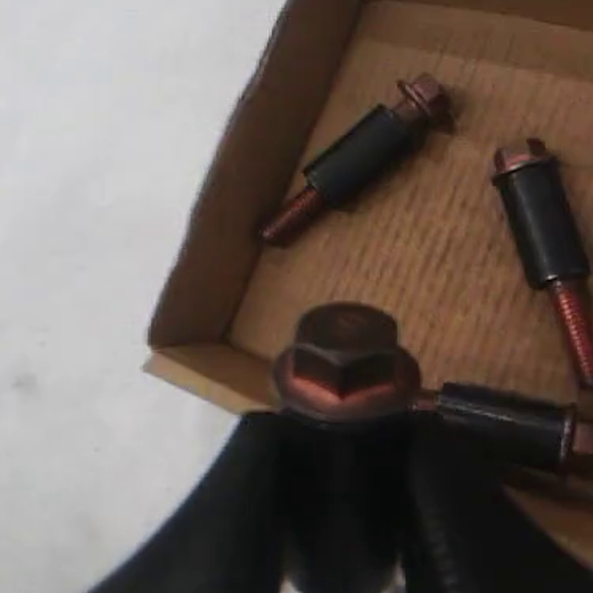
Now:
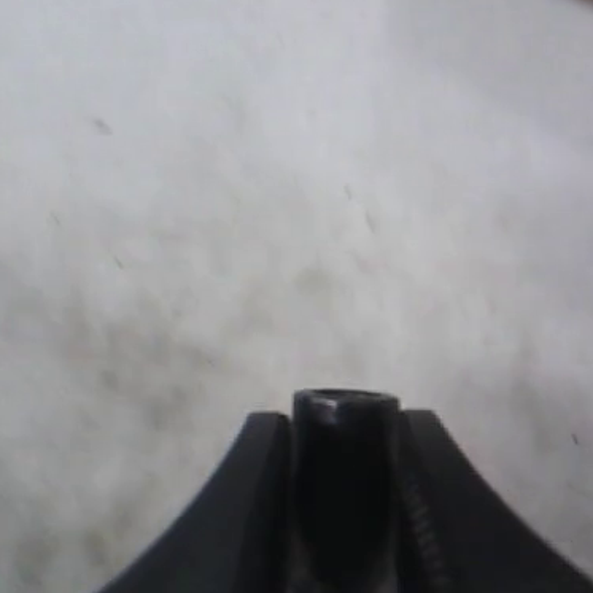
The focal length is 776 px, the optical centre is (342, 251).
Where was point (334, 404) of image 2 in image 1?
moved
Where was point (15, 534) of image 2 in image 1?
out of view
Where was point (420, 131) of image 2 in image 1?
hidden
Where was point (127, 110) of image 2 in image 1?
[28, 568]
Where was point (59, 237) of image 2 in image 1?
out of view
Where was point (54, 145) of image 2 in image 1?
out of view
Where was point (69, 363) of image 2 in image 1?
out of view
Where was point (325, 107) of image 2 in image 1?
hidden
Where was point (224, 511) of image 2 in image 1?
on the gripper
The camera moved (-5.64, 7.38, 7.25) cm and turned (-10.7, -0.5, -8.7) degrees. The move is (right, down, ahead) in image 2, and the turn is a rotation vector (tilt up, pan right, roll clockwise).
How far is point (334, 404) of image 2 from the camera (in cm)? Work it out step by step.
Same point in image 1: it moved, so can't triangulate
Depth by eye ≈ 10.9 cm
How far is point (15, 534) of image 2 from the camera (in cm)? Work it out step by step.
Same point in image 1: out of view, so can't triangulate
Depth by eye ≈ 19.9 cm
